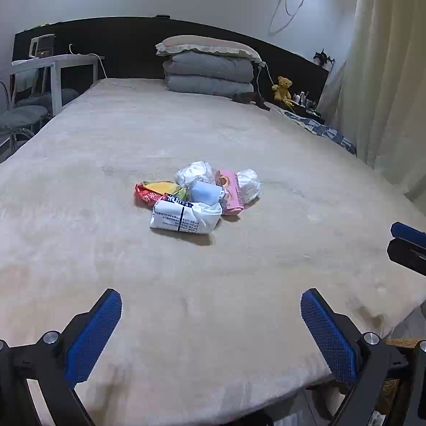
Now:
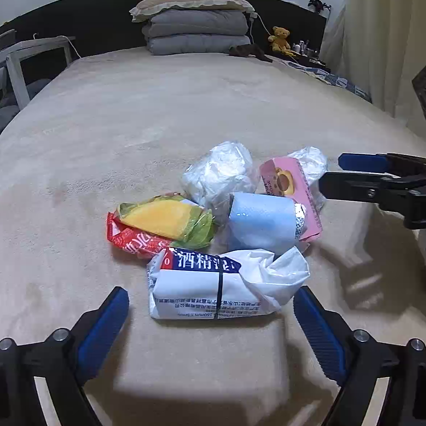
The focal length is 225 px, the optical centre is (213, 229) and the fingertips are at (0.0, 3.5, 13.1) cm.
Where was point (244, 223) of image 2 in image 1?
[197, 192]
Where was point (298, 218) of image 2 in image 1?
[222, 193]
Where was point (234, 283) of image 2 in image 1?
[188, 211]
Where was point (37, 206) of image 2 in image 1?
[94, 175]
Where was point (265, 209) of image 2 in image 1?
[208, 188]
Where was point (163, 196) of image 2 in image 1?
[165, 181]
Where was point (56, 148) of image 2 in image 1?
[100, 149]
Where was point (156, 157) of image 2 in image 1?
[164, 165]
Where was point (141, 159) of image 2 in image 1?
[155, 164]
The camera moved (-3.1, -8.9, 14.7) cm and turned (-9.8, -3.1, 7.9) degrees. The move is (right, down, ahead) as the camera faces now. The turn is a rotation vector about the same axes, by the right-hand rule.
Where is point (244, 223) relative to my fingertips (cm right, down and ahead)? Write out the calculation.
In image 1: (197, 192)
Lens distortion: small
Corrected for the turn = (197, 192) rotated by (9.8, 3.1, -7.9) degrees = (201, 153)
Disparity in y = 153 - 223 = -70 px
Pixels from centre = 153 - 229 = -76 px
Depth = (focal length * move down - pixels from centre * move ahead) / disparity = (225 * (-8.9) - (-76) * 14.7) / (-70) = (-2002.5 - (-1117.2)) / (-70) = -885.3 / (-70) = 12.6 cm
Right of the camera = (x - centre x) * depth / focal length = (244 - 213) * 12.6 / 225 = 1.7 cm
Down from the camera = (y - centre y) * depth / focal length = (223 - 229) * 12.6 / 225 = -0.3 cm
Offset = (right, down, depth) - fingertips = (1.7, -0.3, 12.6) - (0.0, 3.5, 13.1) = (1.7, -3.8, -0.5) cm
If I closed now, would that point be between the fingertips? no
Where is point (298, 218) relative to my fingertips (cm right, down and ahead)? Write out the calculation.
In image 1: (222, 193)
Lens distortion: too large to triangulate
Estimated depth ≈ 12.1 cm
Right of the camera ≈ 4.9 cm
Down from the camera ≈ -0.6 cm
Offset = (right, down, depth) - fingertips = (4.9, -0.6, 12.1) - (0.0, 3.5, 13.1) = (4.9, -4.1, -1.0) cm
If I closed now, would that point be between the fingertips? no
